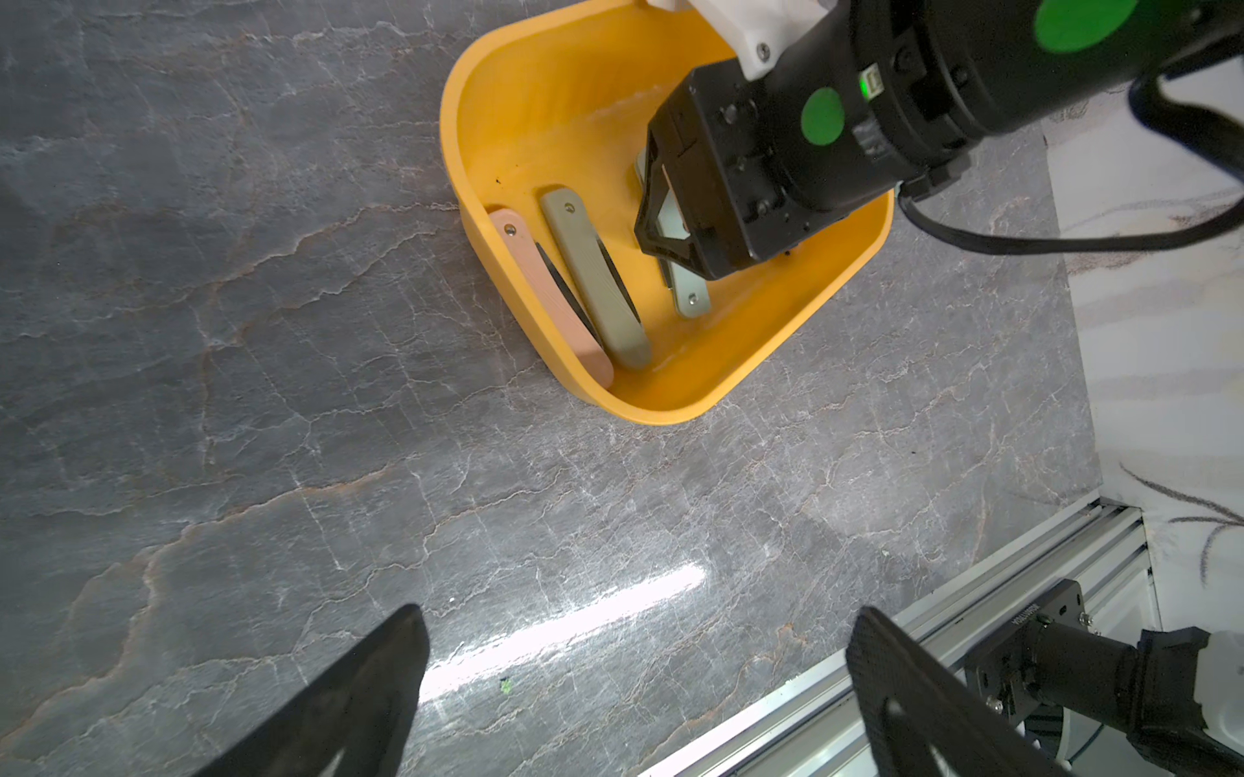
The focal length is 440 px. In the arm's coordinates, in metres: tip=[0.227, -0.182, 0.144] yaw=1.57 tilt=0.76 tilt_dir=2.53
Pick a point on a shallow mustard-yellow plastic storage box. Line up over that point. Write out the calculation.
Shallow mustard-yellow plastic storage box: pixel (559, 87)
Where the gripper would land: (499, 527)
Gap right in the picture ≈ 0.013 m
Gap up in the picture ≈ 0.199 m
Picture right, in the arm's axes = (cos(yaw), sin(yaw)) = (cos(1.57), sin(1.57)) = (0.001, 1.000)
Picture up, in the arm's axes = (-sin(yaw), cos(yaw)) = (-1.000, 0.001)
Move = gap right × picture right + gap up × picture up = 0.013 × (0.001, 1.000) + 0.199 × (-1.000, 0.001) = (-0.199, 0.013) m
Goal = tip + move = (0.227, -0.182) + (-0.199, 0.013) = (0.028, -0.169) m
Length of the move = √((-0.199)² + 0.013²) = 0.199 m
Lined up before the move (within 0.02 m)? 0.199 ≥ 0.02, so no
